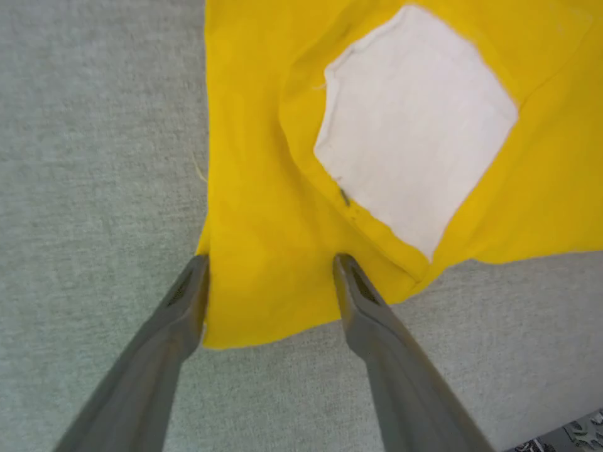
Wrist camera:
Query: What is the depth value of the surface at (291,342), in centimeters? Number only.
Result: 11.4
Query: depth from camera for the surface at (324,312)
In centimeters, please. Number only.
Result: 11.3
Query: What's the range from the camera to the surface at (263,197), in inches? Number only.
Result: 3.8
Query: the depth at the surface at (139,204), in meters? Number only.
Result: 0.091
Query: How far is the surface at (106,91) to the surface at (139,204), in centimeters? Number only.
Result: 3.5
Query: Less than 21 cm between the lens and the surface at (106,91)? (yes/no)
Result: yes
